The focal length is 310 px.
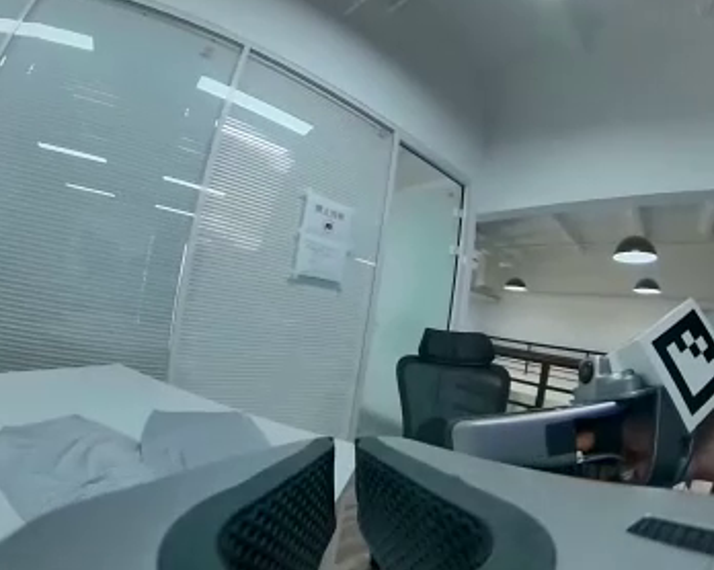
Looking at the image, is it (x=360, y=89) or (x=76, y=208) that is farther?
(x=360, y=89)

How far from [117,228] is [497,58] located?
3.283m

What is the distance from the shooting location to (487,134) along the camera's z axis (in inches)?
107.37

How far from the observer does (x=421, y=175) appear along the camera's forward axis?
2.272 meters

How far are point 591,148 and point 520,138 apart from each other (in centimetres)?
65.7

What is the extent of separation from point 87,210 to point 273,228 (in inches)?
32.96

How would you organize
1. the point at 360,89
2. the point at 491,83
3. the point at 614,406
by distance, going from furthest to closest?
1. the point at 491,83
2. the point at 360,89
3. the point at 614,406

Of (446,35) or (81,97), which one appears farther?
(446,35)

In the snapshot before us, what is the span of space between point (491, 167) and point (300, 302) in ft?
7.148

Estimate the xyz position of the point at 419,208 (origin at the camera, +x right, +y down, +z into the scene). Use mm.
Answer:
(468, -573, 2260)

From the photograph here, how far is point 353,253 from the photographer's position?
182.0cm

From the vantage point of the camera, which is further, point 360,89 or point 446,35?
point 446,35

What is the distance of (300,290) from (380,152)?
3.478 ft

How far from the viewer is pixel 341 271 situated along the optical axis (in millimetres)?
1766

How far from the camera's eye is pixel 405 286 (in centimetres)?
217.3

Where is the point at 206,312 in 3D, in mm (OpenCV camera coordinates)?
(-673, 124, 1291)

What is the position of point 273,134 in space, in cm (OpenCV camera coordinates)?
(-41.9, -77.8, 146.5)

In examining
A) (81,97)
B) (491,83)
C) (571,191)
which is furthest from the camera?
(491,83)

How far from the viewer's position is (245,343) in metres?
1.413

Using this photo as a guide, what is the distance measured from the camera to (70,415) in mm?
524

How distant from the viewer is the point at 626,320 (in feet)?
9.305

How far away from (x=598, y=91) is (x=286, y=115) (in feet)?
8.150

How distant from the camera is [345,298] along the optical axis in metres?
1.794
